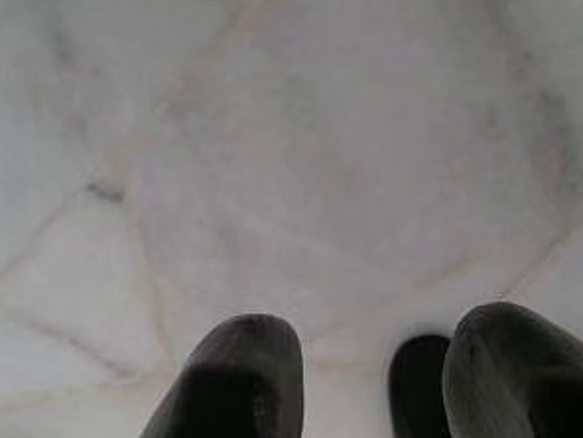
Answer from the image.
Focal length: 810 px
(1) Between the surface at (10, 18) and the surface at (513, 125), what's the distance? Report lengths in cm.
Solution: Best guess: 43.5 cm.
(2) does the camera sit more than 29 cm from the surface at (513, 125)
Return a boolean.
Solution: true
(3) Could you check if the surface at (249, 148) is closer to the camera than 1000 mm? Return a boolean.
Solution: true
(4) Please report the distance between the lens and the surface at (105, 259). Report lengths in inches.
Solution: 26.7 in from the camera.
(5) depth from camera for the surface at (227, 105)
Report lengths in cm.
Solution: That's 67.8 cm.
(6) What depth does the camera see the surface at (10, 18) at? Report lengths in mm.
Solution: It's about 711 mm away.
